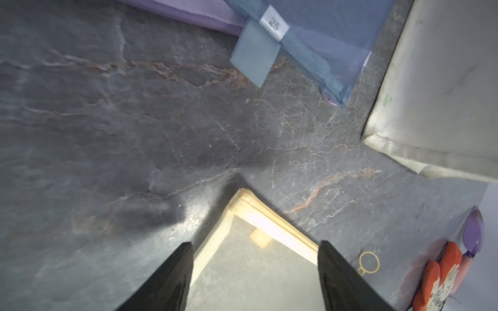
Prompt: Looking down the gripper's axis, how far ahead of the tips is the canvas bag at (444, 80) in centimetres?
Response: Still 7.9 cm.

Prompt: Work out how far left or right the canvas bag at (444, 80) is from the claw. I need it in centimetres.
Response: 14.7 cm right, approximately.

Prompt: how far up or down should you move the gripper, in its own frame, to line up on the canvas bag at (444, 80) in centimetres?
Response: 7.4 cm up in the tool frame.

